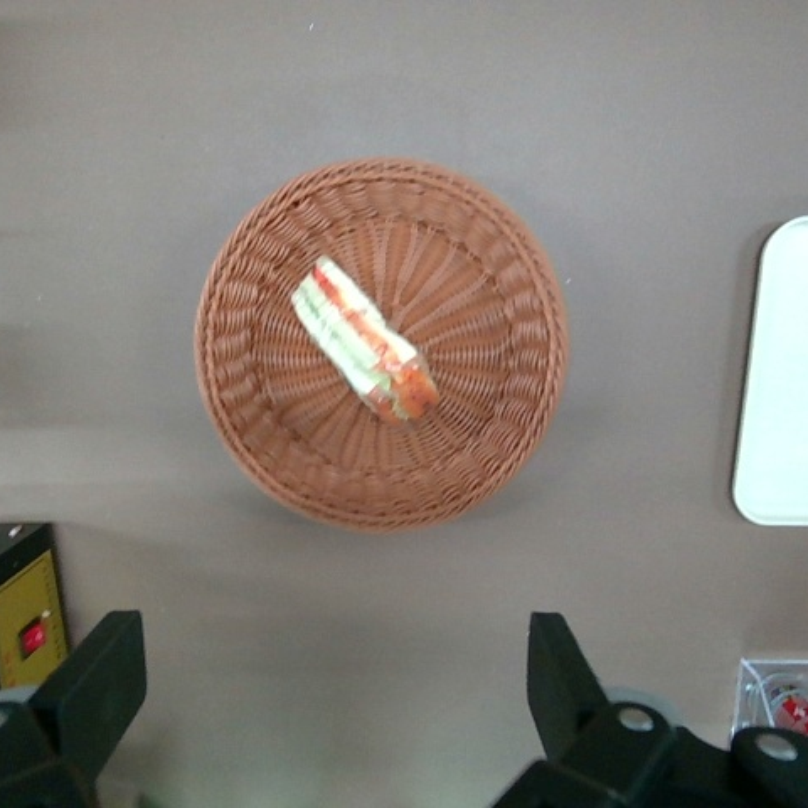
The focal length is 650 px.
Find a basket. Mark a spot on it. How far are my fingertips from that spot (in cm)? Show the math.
Where the fingertips would meet: pixel (341, 621), depth ~ 16.3 cm
Basket: pixel (455, 270), depth ~ 54.0 cm
Ahead = object depth - fingertip depth = 54.0 - 16.3 = 37.7 cm
Right of the fingertips ~ 6.6 cm
Down from the fingertips ~ -17.0 cm
Straight-line distance = sqrt(ahead**2 + right**2 + down**2) = sqrt(37.7**2 + 6.6**2 + (-17.0)**2) = 41.9 cm
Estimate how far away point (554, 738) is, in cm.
12.3
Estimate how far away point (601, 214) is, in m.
0.540
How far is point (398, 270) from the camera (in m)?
0.542
